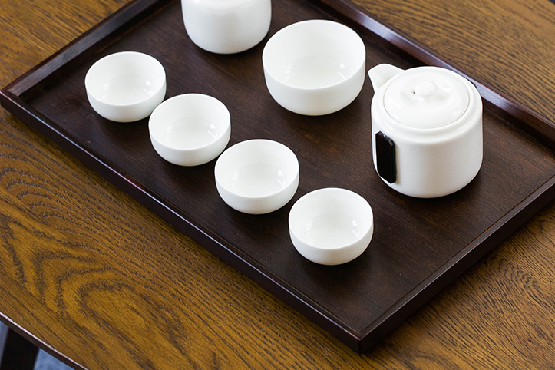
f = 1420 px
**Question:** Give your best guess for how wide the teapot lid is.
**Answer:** 0.07 m

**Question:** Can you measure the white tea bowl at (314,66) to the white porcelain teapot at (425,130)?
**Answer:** 0.19 m

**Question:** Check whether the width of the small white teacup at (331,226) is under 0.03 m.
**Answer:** no

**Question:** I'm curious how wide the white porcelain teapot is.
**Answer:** 0.09 m

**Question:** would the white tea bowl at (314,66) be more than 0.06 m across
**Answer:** yes

